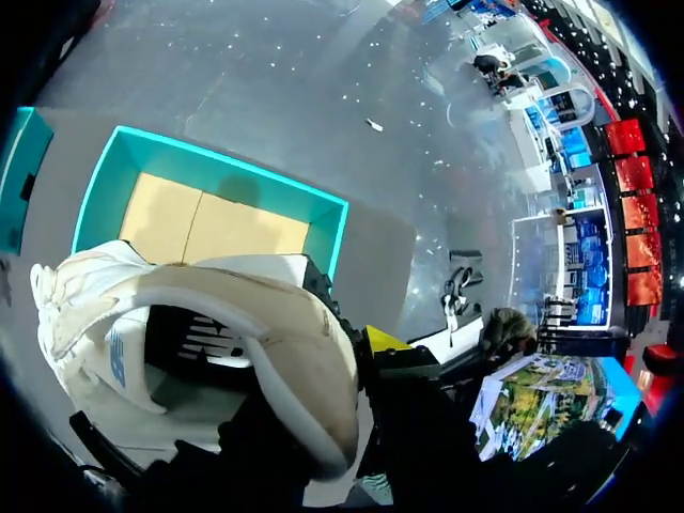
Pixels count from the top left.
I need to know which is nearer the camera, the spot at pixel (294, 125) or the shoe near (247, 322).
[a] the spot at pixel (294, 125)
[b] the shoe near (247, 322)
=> [b] the shoe near (247, 322)
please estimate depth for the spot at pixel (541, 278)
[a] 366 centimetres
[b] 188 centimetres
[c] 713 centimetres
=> [a] 366 centimetres
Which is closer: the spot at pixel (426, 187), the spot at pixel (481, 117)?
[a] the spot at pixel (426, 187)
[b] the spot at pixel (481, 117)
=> [a] the spot at pixel (426, 187)
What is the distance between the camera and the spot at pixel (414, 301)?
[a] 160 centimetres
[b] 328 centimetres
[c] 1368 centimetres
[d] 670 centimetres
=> [a] 160 centimetres
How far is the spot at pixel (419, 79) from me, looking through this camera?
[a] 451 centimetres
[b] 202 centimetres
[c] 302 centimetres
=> [b] 202 centimetres
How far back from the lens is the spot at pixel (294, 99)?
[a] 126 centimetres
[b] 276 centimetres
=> [a] 126 centimetres
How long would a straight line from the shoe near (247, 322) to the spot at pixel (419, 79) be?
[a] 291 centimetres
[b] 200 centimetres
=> [a] 291 centimetres
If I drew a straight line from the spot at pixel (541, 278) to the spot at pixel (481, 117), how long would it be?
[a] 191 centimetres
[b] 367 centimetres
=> [b] 367 centimetres
